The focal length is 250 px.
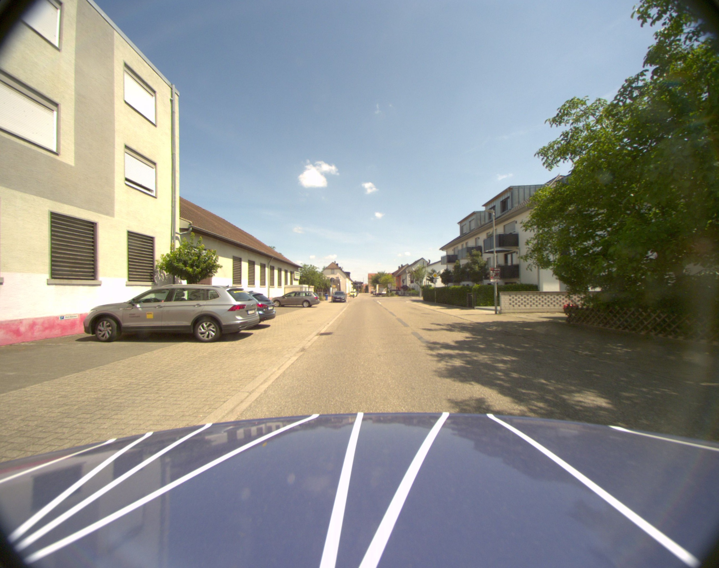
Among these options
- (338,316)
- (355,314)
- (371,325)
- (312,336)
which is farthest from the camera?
(355,314)

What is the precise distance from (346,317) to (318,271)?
30.0m

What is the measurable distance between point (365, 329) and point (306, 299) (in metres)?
13.1

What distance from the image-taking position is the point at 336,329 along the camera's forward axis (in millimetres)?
11123

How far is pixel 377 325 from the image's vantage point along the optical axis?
12460 mm

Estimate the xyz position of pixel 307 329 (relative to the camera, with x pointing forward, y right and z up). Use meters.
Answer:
(10.79, -2.28, -1.82)

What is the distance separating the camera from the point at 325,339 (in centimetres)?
898

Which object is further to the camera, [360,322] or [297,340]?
[360,322]

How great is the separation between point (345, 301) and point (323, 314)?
15.8 metres

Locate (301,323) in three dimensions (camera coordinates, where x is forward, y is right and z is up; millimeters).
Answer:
(13043, -3083, -1873)

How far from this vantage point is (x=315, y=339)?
348 inches

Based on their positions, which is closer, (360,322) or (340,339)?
(340,339)

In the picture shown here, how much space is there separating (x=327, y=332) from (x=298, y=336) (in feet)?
4.25

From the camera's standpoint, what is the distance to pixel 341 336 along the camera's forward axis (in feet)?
30.0

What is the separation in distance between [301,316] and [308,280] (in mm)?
28183

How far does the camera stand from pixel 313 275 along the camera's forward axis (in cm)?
4485

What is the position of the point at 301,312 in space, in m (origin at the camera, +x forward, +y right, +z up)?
(18.69, -4.37, -1.94)

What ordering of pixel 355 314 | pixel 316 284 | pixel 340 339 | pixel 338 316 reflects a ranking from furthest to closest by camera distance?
pixel 316 284
pixel 355 314
pixel 338 316
pixel 340 339

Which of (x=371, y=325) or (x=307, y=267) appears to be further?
(x=307, y=267)

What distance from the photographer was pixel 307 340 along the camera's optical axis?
8.49m

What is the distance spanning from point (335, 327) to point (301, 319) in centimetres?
364

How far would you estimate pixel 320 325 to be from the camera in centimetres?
1208

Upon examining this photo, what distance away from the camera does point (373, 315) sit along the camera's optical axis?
17401mm
